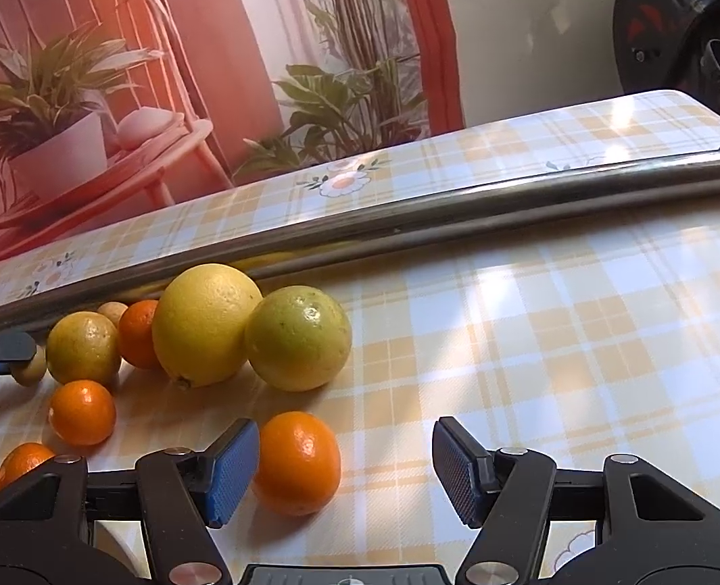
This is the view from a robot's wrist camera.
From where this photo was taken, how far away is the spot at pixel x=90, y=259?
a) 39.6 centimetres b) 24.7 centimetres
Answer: a
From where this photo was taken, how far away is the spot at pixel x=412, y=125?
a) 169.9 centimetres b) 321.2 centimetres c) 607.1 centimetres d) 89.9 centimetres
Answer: d
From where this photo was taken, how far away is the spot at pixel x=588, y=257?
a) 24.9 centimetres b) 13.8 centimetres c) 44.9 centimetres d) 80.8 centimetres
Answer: a
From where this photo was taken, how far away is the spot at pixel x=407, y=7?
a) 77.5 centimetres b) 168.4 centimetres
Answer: a
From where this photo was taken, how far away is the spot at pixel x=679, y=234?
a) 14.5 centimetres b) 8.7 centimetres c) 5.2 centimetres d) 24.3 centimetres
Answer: d
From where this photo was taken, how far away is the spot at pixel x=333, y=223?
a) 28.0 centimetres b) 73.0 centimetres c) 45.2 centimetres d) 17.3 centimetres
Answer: a
